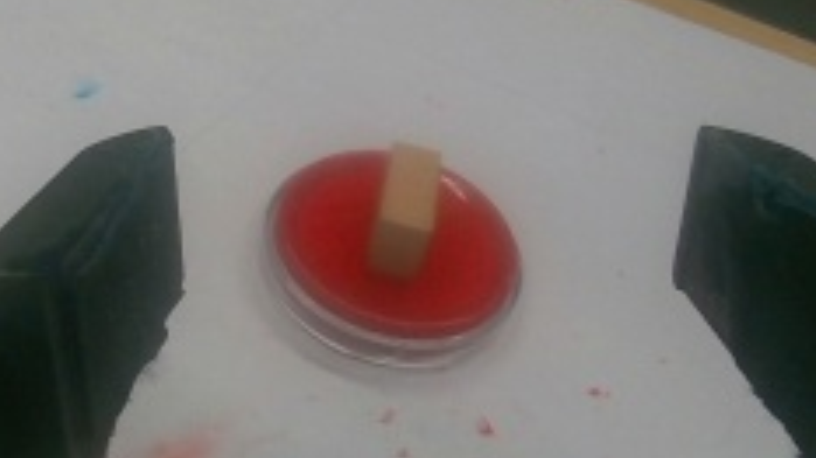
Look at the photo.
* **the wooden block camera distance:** 20 cm
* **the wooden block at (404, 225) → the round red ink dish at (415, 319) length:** 3 cm
